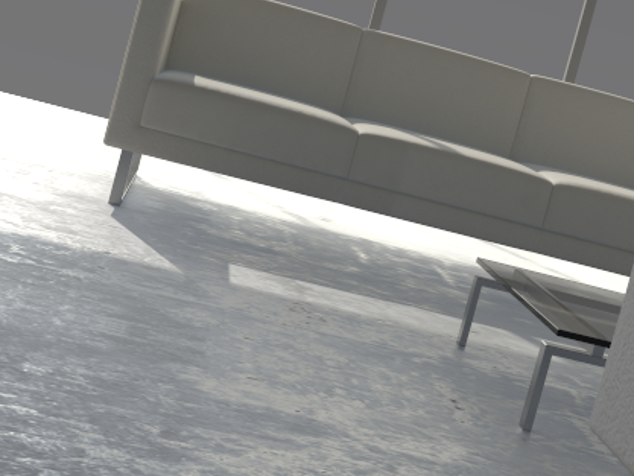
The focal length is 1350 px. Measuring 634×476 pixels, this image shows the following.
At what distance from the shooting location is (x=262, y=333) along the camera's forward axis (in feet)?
8.40

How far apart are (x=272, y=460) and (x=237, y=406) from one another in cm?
22

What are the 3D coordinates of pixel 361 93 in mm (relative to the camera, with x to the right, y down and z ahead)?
(140, -458, 4258)

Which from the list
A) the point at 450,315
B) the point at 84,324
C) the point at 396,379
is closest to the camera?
the point at 84,324

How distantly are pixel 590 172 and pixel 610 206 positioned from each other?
0.62 m

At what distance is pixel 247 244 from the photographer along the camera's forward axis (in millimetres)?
3599

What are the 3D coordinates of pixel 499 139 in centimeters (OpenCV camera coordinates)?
(59, -32, 432)

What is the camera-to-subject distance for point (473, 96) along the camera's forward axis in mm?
4283

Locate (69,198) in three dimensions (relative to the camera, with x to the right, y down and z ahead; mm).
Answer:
(-643, -106, 3587)

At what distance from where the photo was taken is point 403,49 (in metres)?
4.25

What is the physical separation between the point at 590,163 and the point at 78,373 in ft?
8.83

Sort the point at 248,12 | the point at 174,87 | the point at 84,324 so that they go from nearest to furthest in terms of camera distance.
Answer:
1. the point at 84,324
2. the point at 174,87
3. the point at 248,12

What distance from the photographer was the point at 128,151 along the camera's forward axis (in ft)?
12.0

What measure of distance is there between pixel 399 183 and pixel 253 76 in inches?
30.0

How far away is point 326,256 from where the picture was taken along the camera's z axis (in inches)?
148

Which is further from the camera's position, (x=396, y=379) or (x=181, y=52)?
(x=181, y=52)

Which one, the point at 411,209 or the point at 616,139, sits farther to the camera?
the point at 616,139

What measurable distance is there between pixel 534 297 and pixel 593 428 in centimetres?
88

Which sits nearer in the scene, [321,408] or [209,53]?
[321,408]

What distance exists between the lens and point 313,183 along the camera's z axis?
370 cm

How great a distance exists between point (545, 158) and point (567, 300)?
1.73m

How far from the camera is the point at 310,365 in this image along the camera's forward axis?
2406mm

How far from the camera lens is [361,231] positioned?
4498 mm
